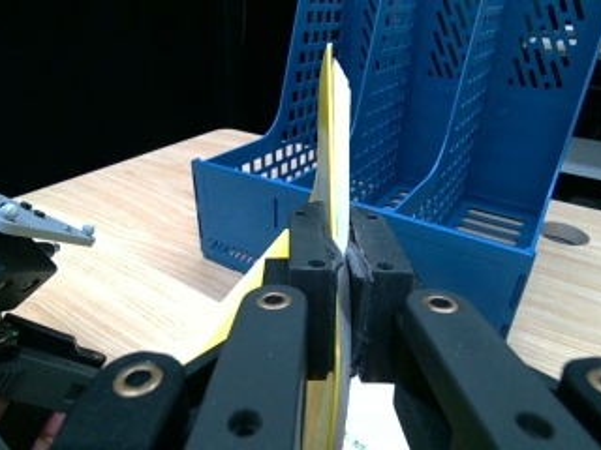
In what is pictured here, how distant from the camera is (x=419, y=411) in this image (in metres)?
0.069

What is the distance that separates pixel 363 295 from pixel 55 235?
0.155 m

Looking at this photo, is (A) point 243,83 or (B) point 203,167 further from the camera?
(A) point 243,83

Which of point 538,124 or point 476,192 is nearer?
point 538,124

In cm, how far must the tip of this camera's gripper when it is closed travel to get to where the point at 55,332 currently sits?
16.1

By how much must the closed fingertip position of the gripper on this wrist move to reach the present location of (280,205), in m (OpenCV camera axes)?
(-0.023, -0.021, 0.184)

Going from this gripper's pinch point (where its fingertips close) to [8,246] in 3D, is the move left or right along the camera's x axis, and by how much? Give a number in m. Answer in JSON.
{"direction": "left", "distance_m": 0.129}

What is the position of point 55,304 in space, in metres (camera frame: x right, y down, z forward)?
(-0.191, 0.062, 0.316)

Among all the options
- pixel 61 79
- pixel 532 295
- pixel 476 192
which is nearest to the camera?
pixel 532 295

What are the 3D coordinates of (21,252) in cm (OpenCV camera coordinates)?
(-11.8, 1.2, 17.2)

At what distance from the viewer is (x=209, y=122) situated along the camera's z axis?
1.405m

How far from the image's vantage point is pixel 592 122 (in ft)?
5.257

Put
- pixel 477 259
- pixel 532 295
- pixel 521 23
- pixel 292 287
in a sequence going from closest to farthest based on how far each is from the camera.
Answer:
pixel 292 287
pixel 477 259
pixel 532 295
pixel 521 23

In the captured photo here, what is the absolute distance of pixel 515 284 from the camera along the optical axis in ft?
0.729

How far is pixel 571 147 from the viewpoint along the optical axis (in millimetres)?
1634

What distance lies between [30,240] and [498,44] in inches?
16.60

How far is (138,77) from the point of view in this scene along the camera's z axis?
1.119 metres

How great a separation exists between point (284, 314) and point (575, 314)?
329 mm

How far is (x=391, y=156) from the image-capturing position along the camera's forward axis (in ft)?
1.551

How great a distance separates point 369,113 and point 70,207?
0.346 metres

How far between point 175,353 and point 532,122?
39.3cm

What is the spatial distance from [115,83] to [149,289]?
0.919 metres

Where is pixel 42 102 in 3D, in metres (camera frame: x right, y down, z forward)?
(-0.585, -0.279, 0.917)

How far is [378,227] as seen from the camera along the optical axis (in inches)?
3.94

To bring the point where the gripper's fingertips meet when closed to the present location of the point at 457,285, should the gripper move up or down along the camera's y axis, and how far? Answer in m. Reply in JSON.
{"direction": "down", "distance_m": 0.030}

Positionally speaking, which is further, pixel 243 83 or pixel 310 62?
pixel 243 83

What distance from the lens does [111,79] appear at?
3.448ft
